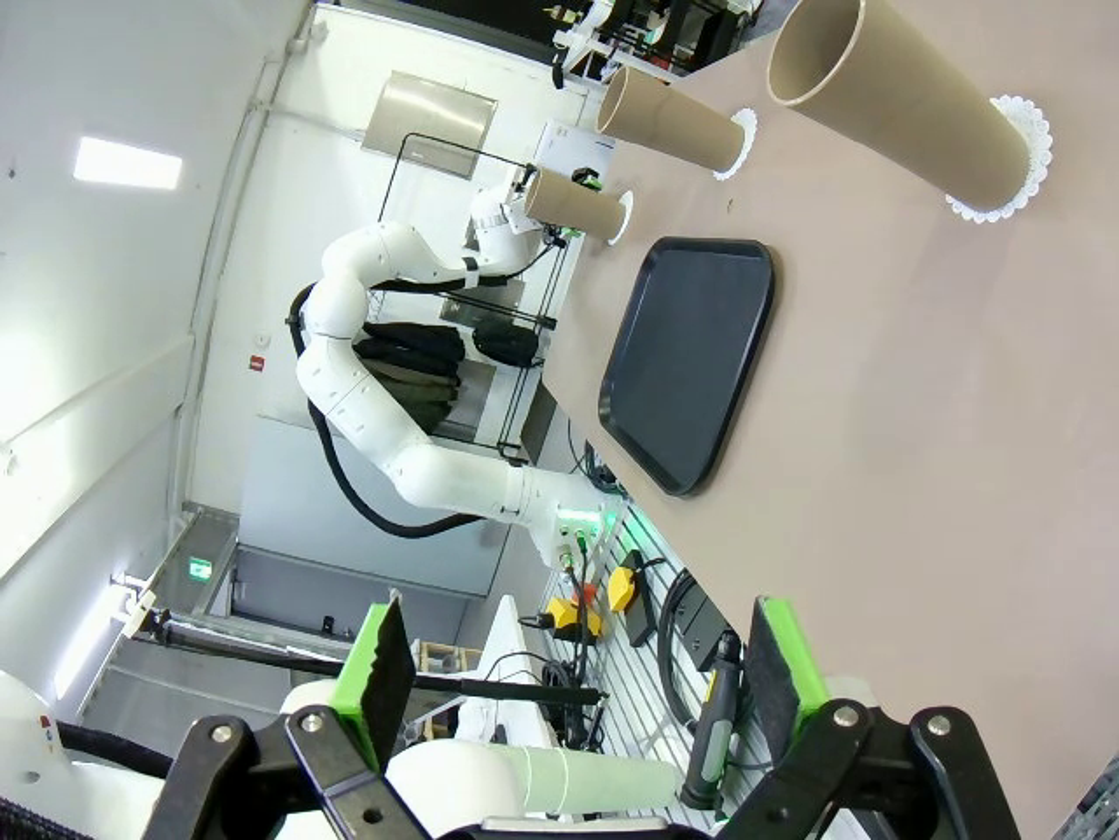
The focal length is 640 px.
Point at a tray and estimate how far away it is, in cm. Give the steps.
Location: (688, 361)
Opposite edges: (646, 472), (723, 239)
Apparent size = √((723 - 646)² + (472 - 239)²) = 245 px
Physical size ≈ 26.5 cm
Distance = focal length · physical size / apparent size = 640 · 26.5 / 245 = 69.2 cm
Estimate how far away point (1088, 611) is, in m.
0.216
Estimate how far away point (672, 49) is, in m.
2.738
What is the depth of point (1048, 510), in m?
0.253
